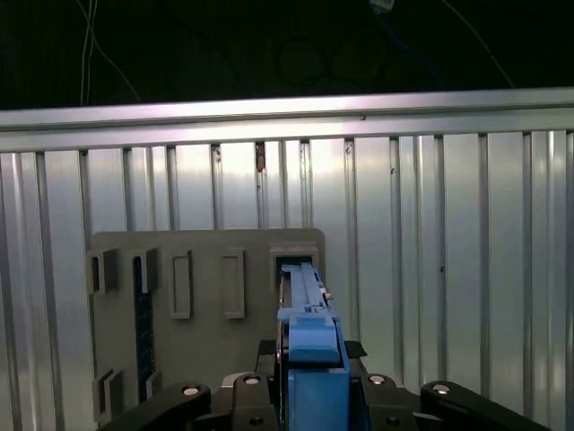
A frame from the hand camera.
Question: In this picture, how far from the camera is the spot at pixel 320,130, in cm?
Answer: around 31.8 cm

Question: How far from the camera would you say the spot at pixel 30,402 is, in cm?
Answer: around 33.1 cm

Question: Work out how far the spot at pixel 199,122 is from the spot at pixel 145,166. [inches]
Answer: around 2.5 in

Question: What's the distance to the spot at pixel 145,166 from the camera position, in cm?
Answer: around 32.1 cm

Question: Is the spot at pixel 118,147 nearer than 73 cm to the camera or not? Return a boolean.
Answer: true

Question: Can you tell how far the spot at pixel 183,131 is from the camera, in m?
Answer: around 0.318 m

